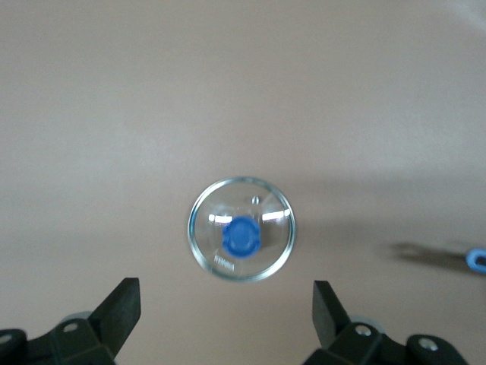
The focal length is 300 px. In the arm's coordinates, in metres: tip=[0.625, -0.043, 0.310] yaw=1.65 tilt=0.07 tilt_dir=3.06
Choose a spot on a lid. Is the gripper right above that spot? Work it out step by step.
Lid: at (241, 220)
Spot straight below the gripper: (236, 225)
Error right in the picture ≈ 0.008 m
Error up in the picture ≈ 0.006 m
Picture right, in the arm's axes = (cos(yaw), sin(yaw)) = (cos(1.65), sin(1.65)) = (-0.079, 0.997)
Picture up, in the arm's axes = (-sin(yaw), cos(yaw)) = (-0.997, -0.079)
Move = error right × picture right + error up × picture up = 0.008 × (-0.079, 0.997) + 0.006 × (-0.997, -0.079) = (-0.007, 0.008) m
Goal = tip + move = (0.625, -0.043) + (-0.007, 0.008) = (0.618, -0.035) m
Length of the move = √((-0.007)² + 0.008²) = 0.011 m
Lined up (within 0.02 m)? 0.011 < 0.02, so yes
